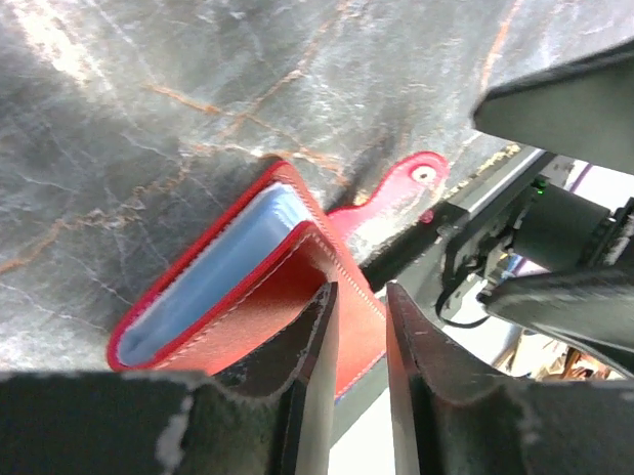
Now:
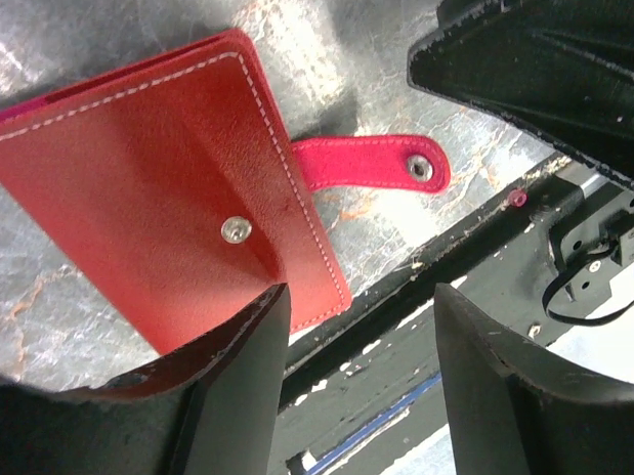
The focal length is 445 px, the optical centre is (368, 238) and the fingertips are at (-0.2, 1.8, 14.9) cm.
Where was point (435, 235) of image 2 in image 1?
[389, 237]
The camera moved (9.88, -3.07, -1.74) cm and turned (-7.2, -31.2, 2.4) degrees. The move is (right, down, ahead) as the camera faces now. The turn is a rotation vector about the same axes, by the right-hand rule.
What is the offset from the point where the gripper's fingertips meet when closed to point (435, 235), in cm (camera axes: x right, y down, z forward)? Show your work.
In image 1: (389, 237)
Lens distortion: small
Corrected for the turn = (389, 237) rotated by (7.2, 31.2, -2.4) degrees = (668, 166)
Disparity in x = 668 - 435 = 233 px
Pixels from centre = 668 - 368 = 300 px
Depth = (focal length × move right - pixels from centre × move ahead) / disparity = (445 × 9.88 - 300 × (-1.74)) / 233 = (4396.6 - (-522)) / 233 = 4918.6 / 233 = 21.1 cm
Right of the camera = (x - centre x) × depth / focal length = (435 - 368) × 21.1 / 445 = 3.2 cm
Down from the camera = (y - centre y) × depth / focal length = (235 - 238) × 21.1 / 445 = -0.1 cm
From the fingertips = (right, down, depth) - fingertips = (3.2, -0.1, 21.1) - (-0.2, 1.8, 14.9) = (3.4, -1.9, 6.2) cm
Between the fingers? no
